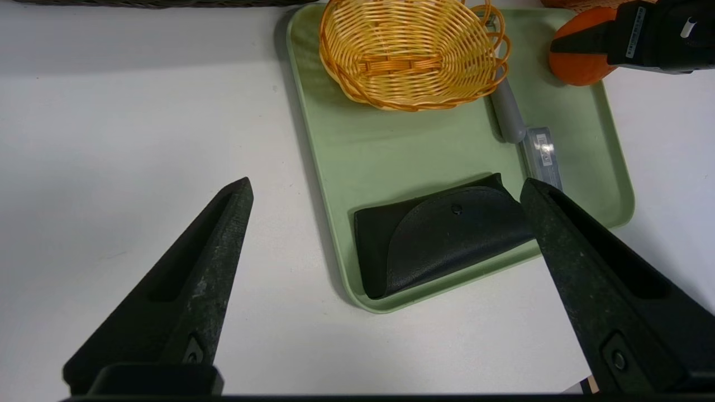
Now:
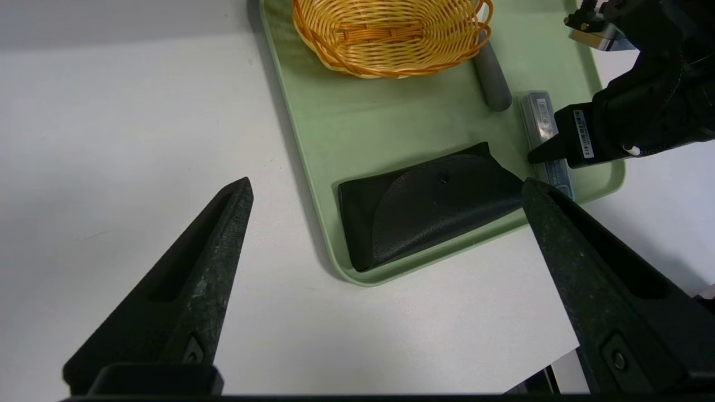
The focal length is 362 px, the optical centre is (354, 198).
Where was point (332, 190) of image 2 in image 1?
[348, 217]
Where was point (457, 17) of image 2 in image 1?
[475, 52]
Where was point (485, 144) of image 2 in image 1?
[498, 175]
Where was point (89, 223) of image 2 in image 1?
[113, 242]
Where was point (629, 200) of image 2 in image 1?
[638, 233]
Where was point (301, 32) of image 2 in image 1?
[327, 65]
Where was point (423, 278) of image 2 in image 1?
[433, 306]
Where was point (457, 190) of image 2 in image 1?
[470, 221]
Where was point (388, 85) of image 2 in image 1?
[406, 117]
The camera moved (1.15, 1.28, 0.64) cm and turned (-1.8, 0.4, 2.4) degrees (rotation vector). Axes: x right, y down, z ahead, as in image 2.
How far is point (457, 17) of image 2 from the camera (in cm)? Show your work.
Match in image 1: (475, 52)
Lens distortion: small
With the camera's turn undone = (475, 52) rotated by (1.8, -0.4, -2.4) degrees = (467, 34)
Parallax in y = 34 − 17 = 17 px
Pixels from centre = 34 − 198 = -164 px
Depth = (focal length × move down − pixels from centre × move ahead) ÷ parallax = (362 × 1.28 − (-164) × 0.64) ÷ 17 = (463.36 − (-104.96)) ÷ 17 = 568.32 ÷ 17 = 33.4 cm
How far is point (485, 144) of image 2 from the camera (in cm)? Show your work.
Match in image 1: (498, 175)
Lens distortion: small
With the camera's turn undone = (498, 175) rotated by (1.8, -0.4, -2.4) degrees = (494, 158)
Parallax in y = 158 − 144 = 14 px
Pixels from centre = 158 − 198 = -40 px
Depth = (focal length × move down − pixels from centre × move ahead) ÷ parallax = (362 × 1.28 − (-40) × 0.64) ÷ 14 = (463.36 − (-25.6)) ÷ 14 = 488.96 ÷ 14 = 34.9 cm
